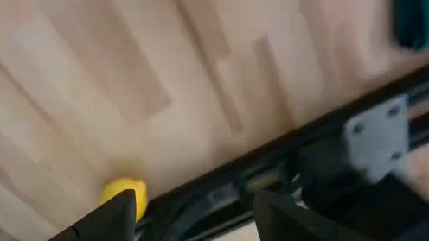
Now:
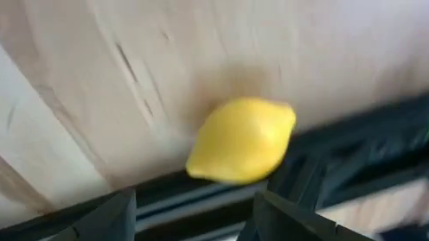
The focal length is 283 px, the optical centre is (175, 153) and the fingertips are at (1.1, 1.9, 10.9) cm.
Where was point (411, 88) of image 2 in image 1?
[236, 154]
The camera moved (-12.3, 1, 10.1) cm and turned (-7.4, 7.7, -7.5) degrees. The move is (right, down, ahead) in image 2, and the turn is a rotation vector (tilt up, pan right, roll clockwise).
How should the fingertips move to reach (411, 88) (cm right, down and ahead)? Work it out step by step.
Match in image 1: (236, 154)
Lens distortion: small
With the camera's turn undone = (236, 154) rotated by (7.4, -7.7, 7.5) degrees = (199, 123)
Parallax in x = 199 - 411 = -212 px
Pixels from centre = 199 - 175 = 24 px
Depth = (focal length × move right - pixels from centre × move ahead) / parallax = (283 × (-12.3) - 24 × 10.1) / (-212) = (-3480.9 - 242.4) / (-212) = -3723.3 / (-212) = 17.6 cm
Right of the camera ≈ 14.9 cm
Down from the camera ≈ -4.1 cm
Offset = (right, down, depth) - fingertips = (14.9, -4.1, 17.6) - (1.1, 1.9, 10.9) = (13.8, -6.0, 6.7) cm
Between the fingers? no
